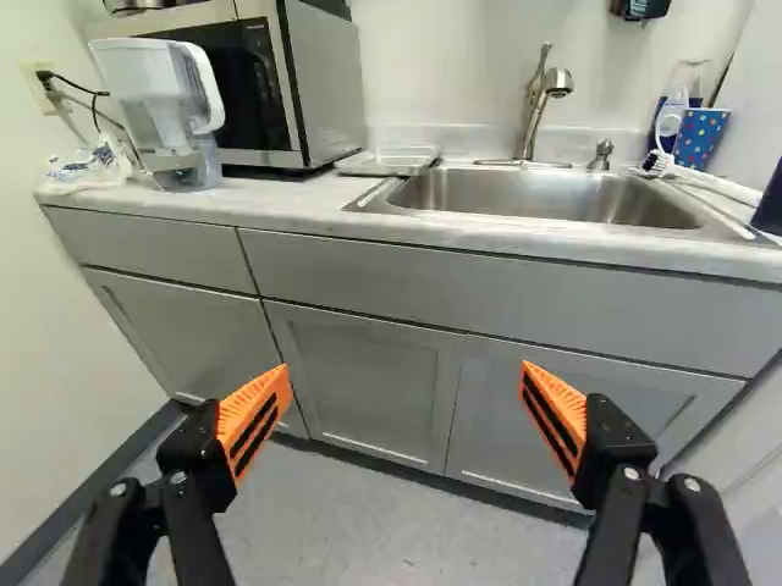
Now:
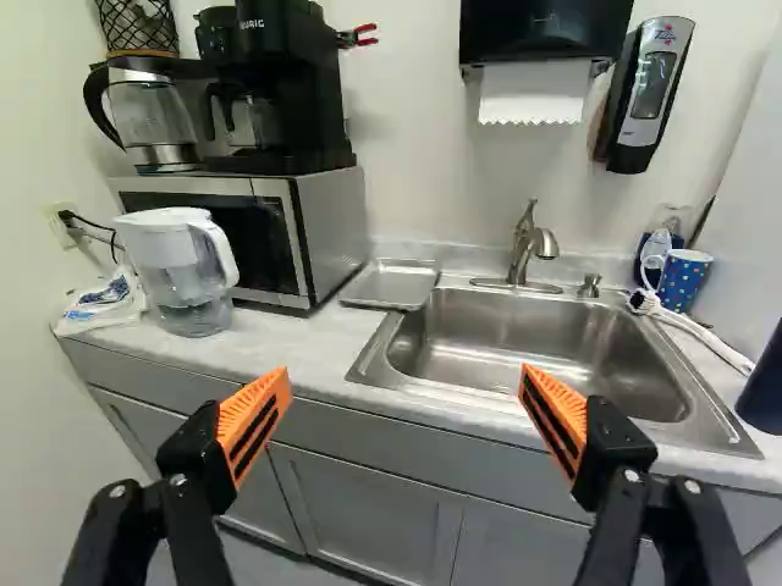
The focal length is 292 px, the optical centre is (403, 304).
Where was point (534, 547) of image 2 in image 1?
hidden
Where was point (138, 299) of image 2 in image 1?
[123, 167]
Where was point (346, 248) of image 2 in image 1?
[341, 121]
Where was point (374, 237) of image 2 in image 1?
[372, 121]
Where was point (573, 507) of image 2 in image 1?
[575, 334]
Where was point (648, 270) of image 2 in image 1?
[663, 138]
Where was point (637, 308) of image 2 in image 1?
[650, 169]
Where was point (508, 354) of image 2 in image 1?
hidden
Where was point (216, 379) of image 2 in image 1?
[209, 225]
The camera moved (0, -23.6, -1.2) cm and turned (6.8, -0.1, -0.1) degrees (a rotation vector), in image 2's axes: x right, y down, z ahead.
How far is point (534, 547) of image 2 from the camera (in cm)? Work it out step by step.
Same point in image 1: hidden, so can't triangulate
Depth: about 57.7 cm
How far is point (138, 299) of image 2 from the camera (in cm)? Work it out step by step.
Same point in image 1: (123, 167)
Lens distortion: too large to triangulate
Depth: about 72.2 cm
